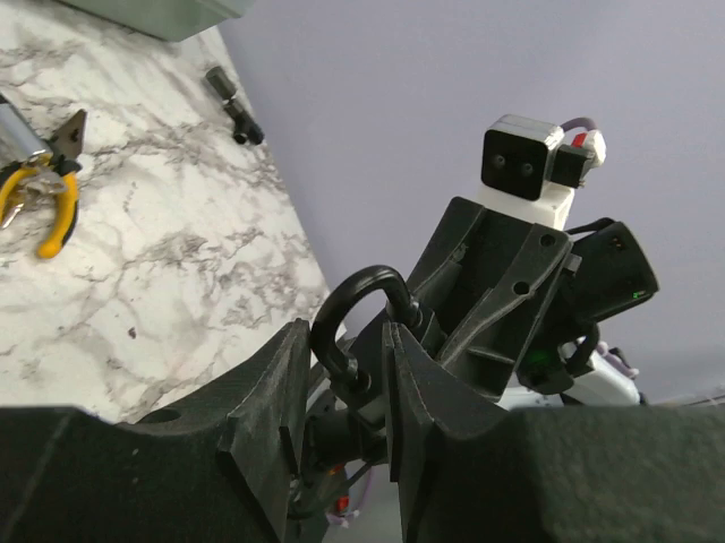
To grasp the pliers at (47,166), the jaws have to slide left.
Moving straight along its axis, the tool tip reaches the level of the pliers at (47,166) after 0.19 meters.
